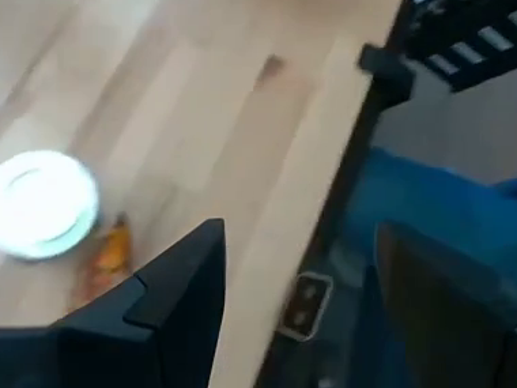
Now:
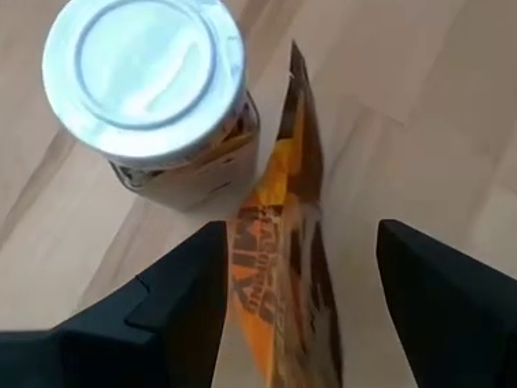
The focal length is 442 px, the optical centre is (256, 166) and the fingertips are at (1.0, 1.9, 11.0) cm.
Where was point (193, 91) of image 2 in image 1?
[69, 223]
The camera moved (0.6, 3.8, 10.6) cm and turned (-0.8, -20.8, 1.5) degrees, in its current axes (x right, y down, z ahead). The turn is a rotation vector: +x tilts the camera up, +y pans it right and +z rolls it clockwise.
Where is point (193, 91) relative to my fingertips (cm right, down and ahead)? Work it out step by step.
Match in image 1: (69, 223)
Lens distortion: small
Corrected for the turn = (69, 223) rotated by (0.8, 20.8, -1.5) degrees = (241, 215)
Parallax in y = 215 - 91 = 124 px
Pixels from centre = 215 - 166 = 49 px
Depth = (focal length × move down - pixels from centre × move ahead) / parallax = (442 × 3.8 - 49 × 10.6) / 124 = (1679.6 - 519.4) / 124 = 1160.2 / 124 = 9.4 cm
Right of the camera = (x - centre x) × depth / focal length = (193 - 256) × 9.4 / 442 = -1.3 cm
Down from the camera = (y - centre y) × depth / focal length = (91 - 166) × 9.4 / 442 = -1.6 cm
From the fingertips = (right, down, depth) - fingertips = (-1.3, -1.6, 9.4) - (1.0, 1.9, 11.0) = (-2.3, -3.5, -1.6) cm
Between the fingers? no
